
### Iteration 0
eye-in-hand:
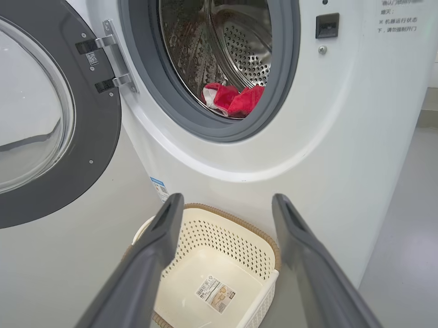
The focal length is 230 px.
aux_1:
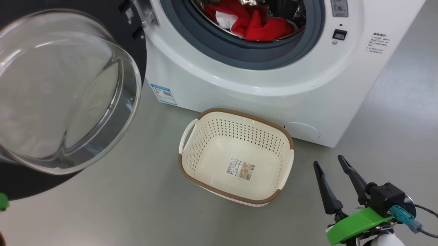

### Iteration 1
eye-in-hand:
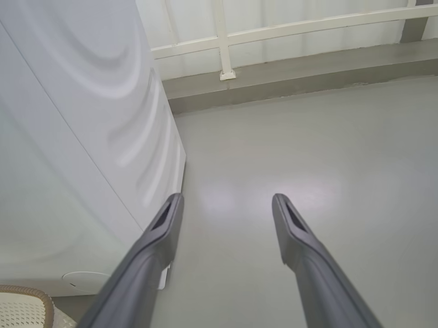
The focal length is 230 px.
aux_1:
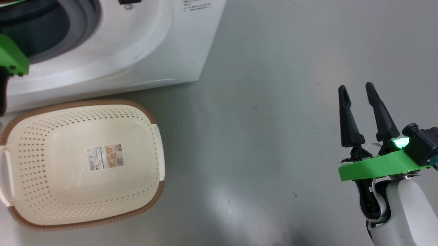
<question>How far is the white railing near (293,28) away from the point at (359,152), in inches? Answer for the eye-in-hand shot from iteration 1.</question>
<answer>About 22.8 in</answer>
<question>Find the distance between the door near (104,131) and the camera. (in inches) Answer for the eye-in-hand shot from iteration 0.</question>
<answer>About 18.7 in</answer>
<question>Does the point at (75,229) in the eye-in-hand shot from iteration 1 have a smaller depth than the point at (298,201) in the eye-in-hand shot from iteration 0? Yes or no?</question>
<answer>Yes</answer>
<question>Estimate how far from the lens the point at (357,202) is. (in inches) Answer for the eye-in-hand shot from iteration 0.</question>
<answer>About 11.6 in</answer>
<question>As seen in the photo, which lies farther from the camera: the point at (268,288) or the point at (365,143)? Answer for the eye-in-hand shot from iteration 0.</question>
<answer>The point at (268,288)</answer>
